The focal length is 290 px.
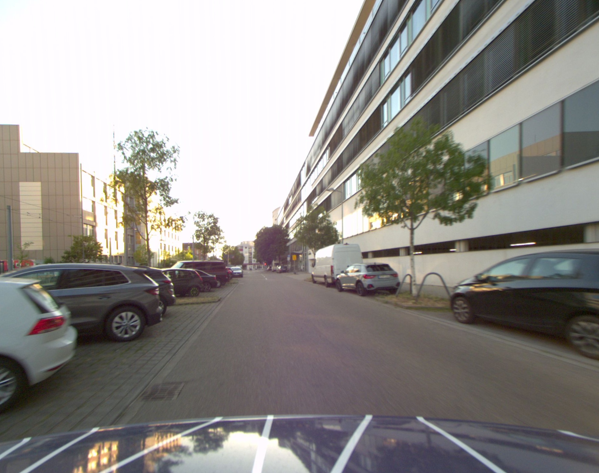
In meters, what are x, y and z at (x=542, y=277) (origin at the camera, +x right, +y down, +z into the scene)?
(4.21, 0.76, 5.50)

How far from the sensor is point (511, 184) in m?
11.9

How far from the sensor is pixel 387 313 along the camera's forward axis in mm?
9300

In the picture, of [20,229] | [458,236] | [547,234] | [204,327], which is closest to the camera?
[204,327]

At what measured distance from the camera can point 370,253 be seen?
1008 inches

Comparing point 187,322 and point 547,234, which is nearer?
point 187,322

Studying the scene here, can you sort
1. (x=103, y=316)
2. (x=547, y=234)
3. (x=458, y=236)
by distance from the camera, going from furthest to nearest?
(x=458, y=236)
(x=547, y=234)
(x=103, y=316)

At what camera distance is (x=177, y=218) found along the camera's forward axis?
1194cm

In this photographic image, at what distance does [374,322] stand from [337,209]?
88.9ft

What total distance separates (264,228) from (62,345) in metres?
58.1

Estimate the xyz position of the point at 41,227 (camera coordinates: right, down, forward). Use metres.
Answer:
(-43.86, -1.65, 45.62)

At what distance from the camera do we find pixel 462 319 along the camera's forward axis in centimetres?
674

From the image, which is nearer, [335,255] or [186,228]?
[186,228]

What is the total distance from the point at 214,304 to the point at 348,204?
21296mm

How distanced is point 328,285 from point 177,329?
38.8 ft

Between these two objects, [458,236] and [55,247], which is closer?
[458,236]

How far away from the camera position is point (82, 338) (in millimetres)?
4890

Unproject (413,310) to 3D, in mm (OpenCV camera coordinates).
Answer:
(3396, 2269, 8969)

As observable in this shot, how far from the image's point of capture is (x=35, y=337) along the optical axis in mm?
2887

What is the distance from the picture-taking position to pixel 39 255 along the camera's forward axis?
45062mm

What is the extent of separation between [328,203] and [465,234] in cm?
2489

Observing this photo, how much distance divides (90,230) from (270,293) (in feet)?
170

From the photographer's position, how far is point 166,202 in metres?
11.4
